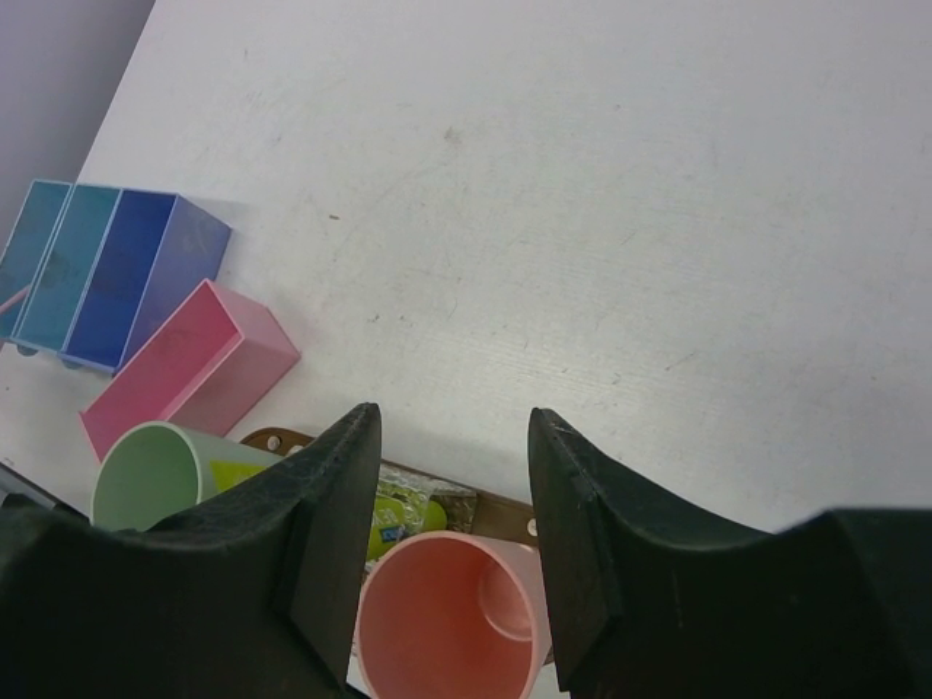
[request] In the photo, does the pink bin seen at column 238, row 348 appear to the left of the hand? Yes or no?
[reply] Yes
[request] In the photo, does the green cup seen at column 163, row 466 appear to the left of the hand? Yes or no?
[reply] Yes
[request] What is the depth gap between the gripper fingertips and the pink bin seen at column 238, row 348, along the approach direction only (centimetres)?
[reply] 20.1 centimetres or so.
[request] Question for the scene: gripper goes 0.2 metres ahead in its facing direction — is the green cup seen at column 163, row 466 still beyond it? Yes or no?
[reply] No
